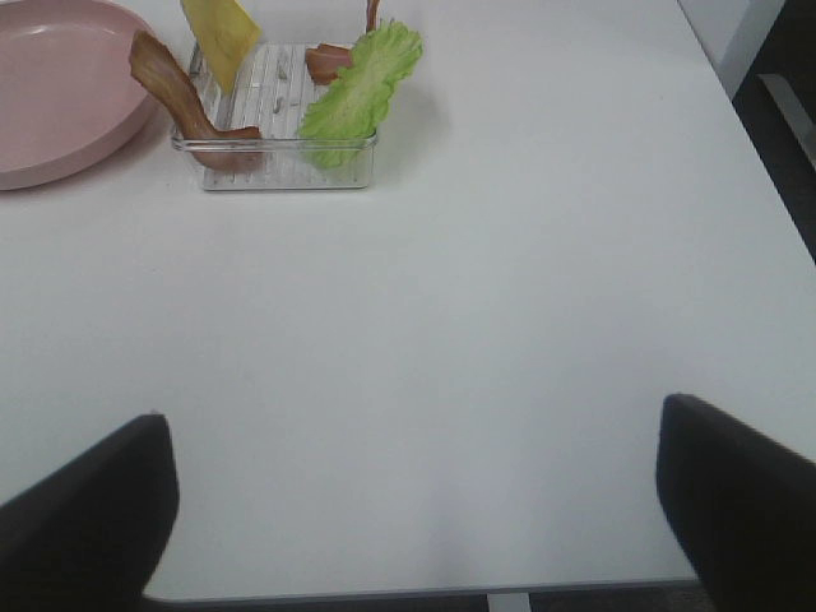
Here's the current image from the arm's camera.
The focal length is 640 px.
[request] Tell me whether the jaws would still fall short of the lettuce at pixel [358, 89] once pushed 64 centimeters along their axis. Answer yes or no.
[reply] No.
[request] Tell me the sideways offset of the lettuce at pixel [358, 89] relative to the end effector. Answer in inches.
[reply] Left 1.0 inches.
